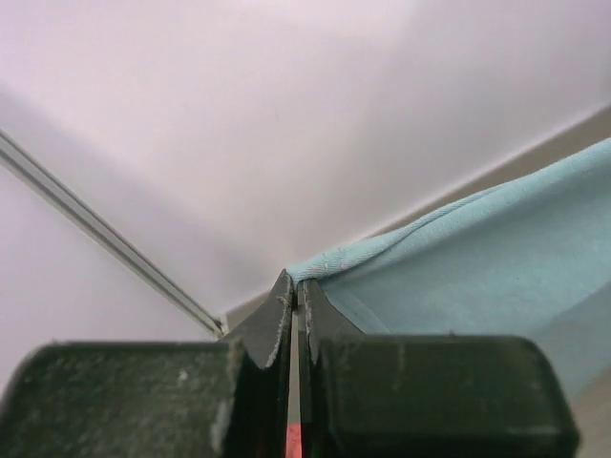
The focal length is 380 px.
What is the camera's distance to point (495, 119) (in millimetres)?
828

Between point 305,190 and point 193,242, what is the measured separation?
0.261 metres

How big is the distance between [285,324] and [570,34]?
37.39 inches

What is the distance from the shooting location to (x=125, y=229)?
2.374ft

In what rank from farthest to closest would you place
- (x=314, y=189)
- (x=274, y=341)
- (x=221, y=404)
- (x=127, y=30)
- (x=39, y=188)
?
(x=314, y=189)
(x=39, y=188)
(x=127, y=30)
(x=274, y=341)
(x=221, y=404)

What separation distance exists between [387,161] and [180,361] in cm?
81.7

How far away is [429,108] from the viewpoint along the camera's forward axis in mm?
760

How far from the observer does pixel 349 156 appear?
775mm

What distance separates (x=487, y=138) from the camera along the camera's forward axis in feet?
2.802

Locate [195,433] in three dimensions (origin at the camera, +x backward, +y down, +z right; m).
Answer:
(-0.029, 0.016, -0.009)

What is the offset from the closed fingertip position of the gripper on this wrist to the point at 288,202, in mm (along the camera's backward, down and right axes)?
(-652, -79, -34)

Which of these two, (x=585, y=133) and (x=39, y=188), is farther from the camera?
(x=585, y=133)

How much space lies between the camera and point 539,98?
2.717 ft

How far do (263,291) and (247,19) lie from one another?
0.607m

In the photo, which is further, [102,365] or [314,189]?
[314,189]

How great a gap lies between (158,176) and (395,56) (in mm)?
480

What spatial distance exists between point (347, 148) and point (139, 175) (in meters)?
0.399

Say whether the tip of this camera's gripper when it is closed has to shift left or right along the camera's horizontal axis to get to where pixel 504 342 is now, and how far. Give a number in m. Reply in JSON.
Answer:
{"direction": "right", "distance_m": 0.022}

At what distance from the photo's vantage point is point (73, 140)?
59.9 cm

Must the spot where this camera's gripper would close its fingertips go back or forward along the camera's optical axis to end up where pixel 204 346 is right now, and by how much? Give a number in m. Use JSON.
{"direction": "back", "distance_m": 0.116}

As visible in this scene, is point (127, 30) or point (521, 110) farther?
point (521, 110)

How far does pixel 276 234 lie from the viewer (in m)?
0.844

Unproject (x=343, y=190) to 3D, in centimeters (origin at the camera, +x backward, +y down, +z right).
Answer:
(-82.5, -8.9, 8.1)

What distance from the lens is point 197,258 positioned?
821 mm

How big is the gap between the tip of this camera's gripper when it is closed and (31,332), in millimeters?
464

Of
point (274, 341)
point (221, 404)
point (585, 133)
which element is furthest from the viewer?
point (585, 133)

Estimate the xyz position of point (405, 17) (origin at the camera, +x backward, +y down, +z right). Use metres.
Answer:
(-0.635, -0.365, 0.169)
